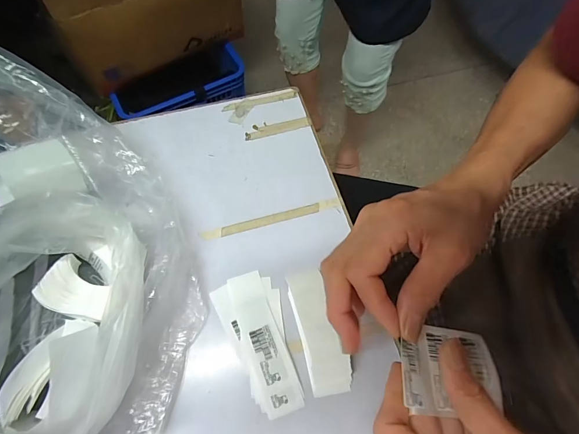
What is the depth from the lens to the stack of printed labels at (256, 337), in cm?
28.0
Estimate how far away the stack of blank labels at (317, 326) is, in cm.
27.1
